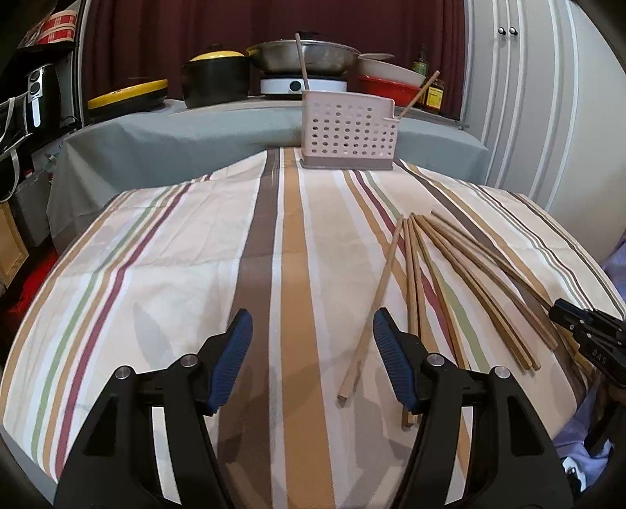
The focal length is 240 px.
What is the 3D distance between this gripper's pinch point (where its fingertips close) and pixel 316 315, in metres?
0.046

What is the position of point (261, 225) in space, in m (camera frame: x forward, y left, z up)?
(0.270, 0.059, 0.032)

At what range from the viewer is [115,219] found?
274 millimetres

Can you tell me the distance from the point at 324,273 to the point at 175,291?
0.133 m

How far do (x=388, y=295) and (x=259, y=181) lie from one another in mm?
275

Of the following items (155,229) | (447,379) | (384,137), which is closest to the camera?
(447,379)

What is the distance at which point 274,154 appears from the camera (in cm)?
49.3

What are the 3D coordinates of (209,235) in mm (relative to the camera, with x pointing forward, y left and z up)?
(250, 116, 19)

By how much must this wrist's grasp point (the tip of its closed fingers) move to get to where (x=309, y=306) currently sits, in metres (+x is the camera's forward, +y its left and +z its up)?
(0.052, 0.003, -0.006)

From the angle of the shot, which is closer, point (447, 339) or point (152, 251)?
point (447, 339)

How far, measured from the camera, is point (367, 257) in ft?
0.763

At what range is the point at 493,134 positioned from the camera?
70.3 cm

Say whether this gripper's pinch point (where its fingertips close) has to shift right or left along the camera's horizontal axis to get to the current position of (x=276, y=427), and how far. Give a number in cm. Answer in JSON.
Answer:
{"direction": "left", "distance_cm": 2.1}

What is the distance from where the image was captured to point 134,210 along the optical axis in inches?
11.60

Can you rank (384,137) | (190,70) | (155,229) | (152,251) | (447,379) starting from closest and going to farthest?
1. (447,379)
2. (152,251)
3. (155,229)
4. (384,137)
5. (190,70)

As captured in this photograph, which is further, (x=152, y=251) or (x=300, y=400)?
(x=152, y=251)

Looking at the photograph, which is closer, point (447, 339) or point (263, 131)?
point (447, 339)

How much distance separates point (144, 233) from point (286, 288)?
0.671 ft

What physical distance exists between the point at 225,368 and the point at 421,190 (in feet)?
1.343

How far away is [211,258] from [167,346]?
10.0 cm

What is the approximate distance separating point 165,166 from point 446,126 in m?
0.805

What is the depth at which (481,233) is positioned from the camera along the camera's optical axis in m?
0.288

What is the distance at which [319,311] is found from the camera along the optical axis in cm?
17.9

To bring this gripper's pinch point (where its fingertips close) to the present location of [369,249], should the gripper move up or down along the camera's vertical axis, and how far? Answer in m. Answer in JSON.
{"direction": "up", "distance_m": 0.038}

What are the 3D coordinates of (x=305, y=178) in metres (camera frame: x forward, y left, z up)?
(0.386, 0.013, 0.123)

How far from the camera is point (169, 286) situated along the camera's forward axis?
184 mm

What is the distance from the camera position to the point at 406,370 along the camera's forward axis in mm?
72
